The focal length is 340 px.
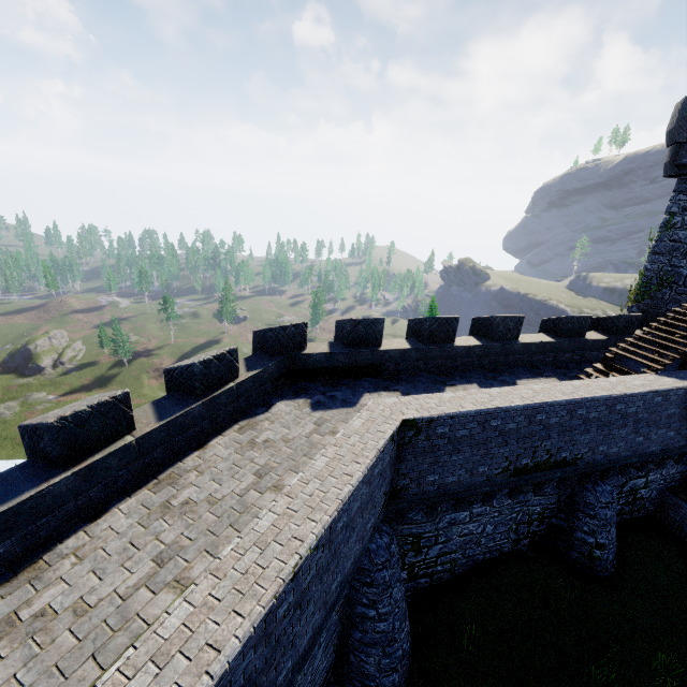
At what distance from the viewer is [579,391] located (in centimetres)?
998

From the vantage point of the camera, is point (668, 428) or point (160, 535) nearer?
point (160, 535)

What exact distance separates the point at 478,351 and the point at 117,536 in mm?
11917

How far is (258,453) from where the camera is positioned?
26.4 feet

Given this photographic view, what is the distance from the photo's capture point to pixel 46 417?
592 cm

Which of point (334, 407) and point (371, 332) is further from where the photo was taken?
point (371, 332)

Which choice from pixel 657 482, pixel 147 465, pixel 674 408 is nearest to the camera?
pixel 147 465

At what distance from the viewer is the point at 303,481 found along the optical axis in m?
5.94

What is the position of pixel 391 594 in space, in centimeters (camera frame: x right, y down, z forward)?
(129, 676, 926)

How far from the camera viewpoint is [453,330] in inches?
503

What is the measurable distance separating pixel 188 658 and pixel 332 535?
2.41 metres

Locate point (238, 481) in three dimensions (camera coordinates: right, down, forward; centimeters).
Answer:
(-219, 289, 720)

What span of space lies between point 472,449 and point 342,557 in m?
4.53

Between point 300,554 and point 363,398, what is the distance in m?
6.26

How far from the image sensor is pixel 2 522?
4.99 m

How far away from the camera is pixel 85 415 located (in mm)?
5930

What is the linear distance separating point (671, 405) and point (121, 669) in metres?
14.9

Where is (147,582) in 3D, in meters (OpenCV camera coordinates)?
(-2.96, 3.61, 5.19)

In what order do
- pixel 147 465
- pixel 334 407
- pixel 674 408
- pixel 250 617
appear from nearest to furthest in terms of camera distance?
pixel 250 617 < pixel 147 465 < pixel 334 407 < pixel 674 408

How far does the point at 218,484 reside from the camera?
23.3ft

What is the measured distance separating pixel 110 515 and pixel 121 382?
71.6 metres

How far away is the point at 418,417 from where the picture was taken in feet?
26.6
